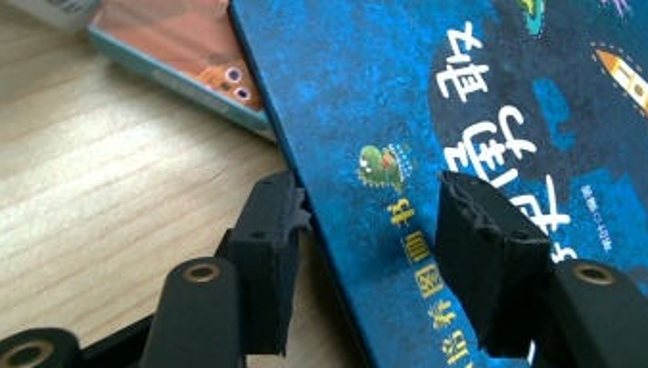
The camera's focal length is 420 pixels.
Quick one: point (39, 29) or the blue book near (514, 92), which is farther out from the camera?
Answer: The blue book near (514, 92).
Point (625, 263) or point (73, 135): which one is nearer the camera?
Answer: Point (73, 135).
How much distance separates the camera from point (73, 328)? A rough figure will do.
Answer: 4 inches.
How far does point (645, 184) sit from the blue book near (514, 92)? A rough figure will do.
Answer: 3 inches.
